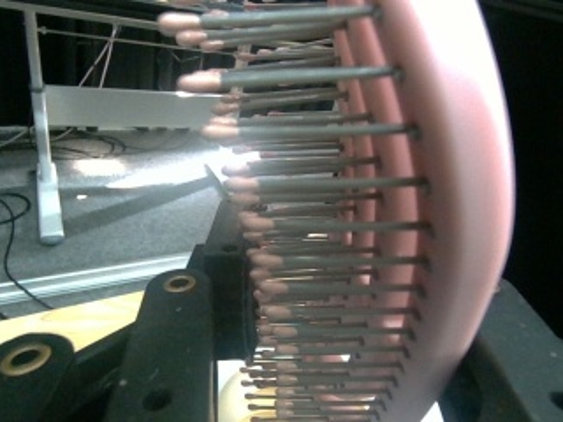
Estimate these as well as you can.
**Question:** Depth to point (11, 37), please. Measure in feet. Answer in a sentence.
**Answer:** The camera sees point (11, 37) at a depth of 4.9 feet.

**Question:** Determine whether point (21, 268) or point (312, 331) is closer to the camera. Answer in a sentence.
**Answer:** For point (21, 268) versus point (312, 331), closer to the camera is point (312, 331).

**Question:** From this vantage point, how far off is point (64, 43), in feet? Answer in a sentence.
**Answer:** Seen from the camera, point (64, 43) lies at a depth of 4.9 feet.

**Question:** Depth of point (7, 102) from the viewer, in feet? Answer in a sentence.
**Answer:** Along the camera's viewing axis, point (7, 102) is 5.4 feet out.

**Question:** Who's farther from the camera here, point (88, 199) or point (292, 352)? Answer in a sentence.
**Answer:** For point (88, 199) versus point (292, 352), the deeper object is point (88, 199).

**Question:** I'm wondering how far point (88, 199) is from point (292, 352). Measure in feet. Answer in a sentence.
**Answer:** Point (292, 352) and point (88, 199) sit about 5.2 feet from each other.

